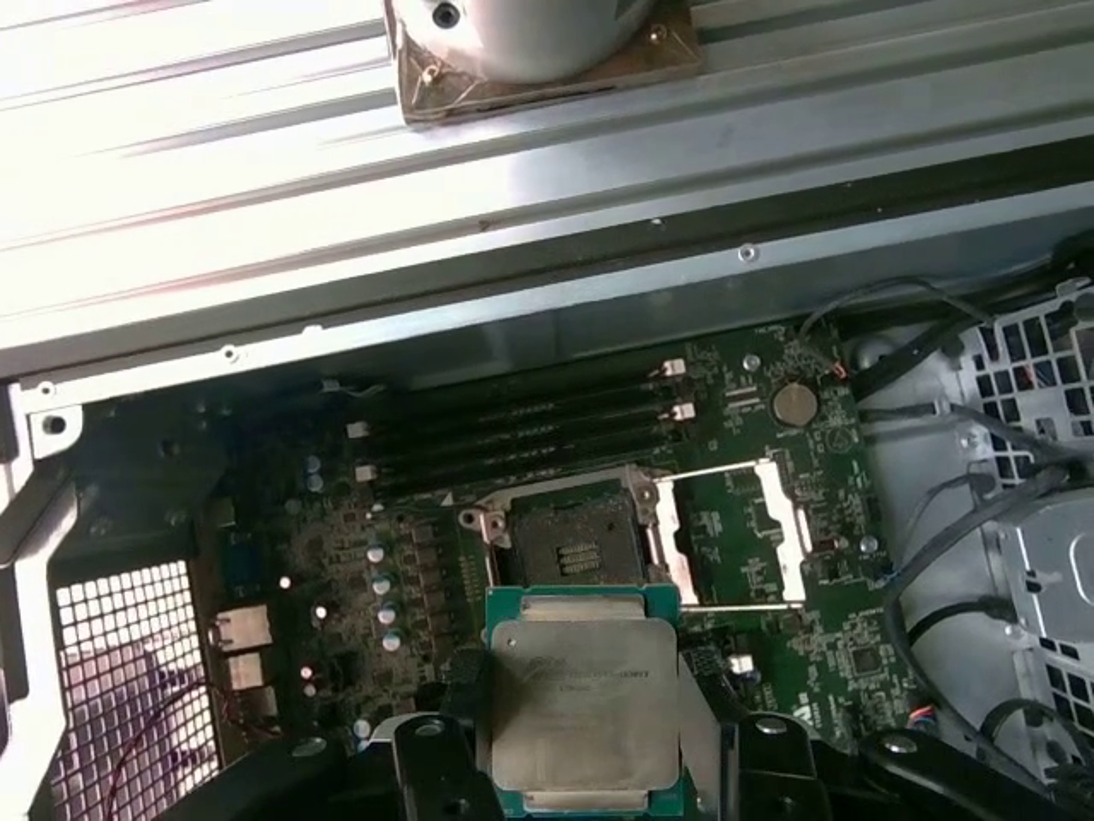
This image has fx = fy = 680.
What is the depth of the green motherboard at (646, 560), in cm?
31.2
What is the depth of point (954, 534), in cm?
26.2
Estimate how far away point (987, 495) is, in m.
0.327
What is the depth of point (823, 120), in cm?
35.1
